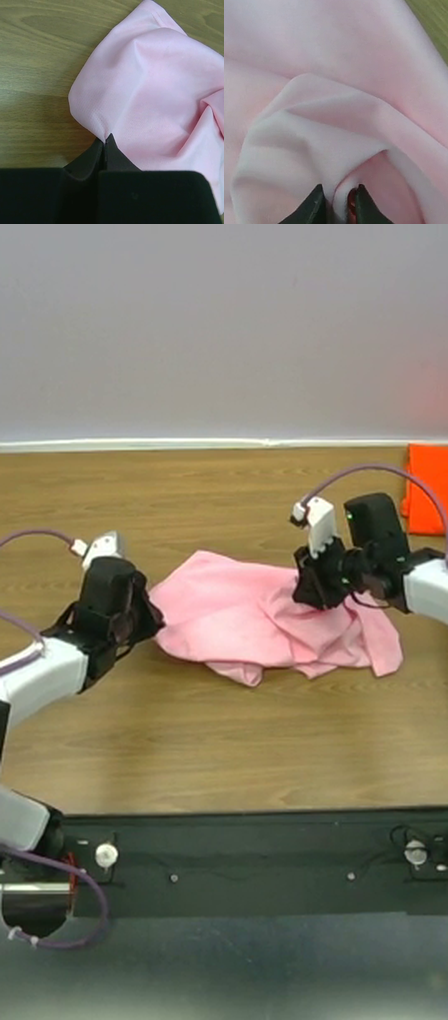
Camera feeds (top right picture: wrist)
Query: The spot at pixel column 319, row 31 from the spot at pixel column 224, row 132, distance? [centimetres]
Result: Approximately 7.9 centimetres.
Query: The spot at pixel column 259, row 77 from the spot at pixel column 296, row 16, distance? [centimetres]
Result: Approximately 4.6 centimetres.
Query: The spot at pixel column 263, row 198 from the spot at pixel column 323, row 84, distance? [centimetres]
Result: Approximately 6.7 centimetres.
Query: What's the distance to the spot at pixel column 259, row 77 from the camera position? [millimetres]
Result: It's about 183 millimetres away.
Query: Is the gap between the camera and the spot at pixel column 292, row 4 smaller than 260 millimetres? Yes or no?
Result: yes
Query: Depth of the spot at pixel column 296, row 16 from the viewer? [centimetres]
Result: Maybe 20.3 centimetres.
